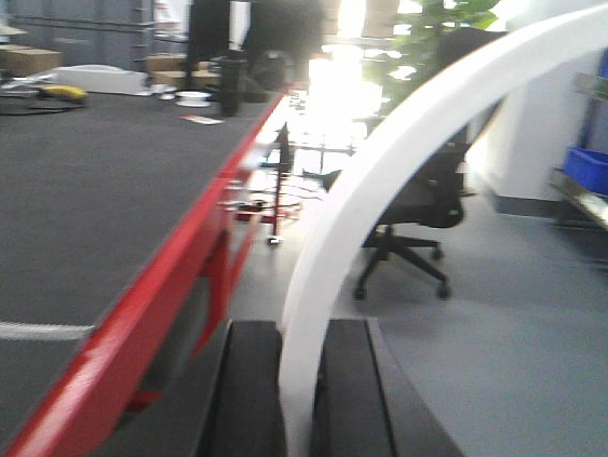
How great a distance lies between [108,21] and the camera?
2204 millimetres

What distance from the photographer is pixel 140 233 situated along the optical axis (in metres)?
0.89

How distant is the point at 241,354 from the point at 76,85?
2044 millimetres

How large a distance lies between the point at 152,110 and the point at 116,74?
295mm

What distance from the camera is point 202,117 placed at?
1.72 metres

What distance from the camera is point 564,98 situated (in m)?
2.89

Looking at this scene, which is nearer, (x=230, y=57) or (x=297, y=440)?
(x=297, y=440)

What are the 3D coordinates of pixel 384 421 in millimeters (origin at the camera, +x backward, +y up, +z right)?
(-84, -29, 12)

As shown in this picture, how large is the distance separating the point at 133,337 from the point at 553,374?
1670 mm

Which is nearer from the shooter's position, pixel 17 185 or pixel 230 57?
pixel 17 185

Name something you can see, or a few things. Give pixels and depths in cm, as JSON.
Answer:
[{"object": "red table", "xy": [172, 281], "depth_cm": 78.9}, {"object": "PVC pipe", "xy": [377, 172], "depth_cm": 9.2}]

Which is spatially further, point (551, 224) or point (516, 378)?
point (551, 224)

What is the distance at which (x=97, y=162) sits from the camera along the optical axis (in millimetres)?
1210

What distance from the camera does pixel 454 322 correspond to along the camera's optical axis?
2105mm

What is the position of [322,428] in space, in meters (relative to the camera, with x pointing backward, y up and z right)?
(-0.087, -0.031, 0.003)

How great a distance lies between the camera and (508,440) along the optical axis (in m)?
1.58

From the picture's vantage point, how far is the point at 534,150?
3.02 meters

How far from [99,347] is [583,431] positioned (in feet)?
5.08
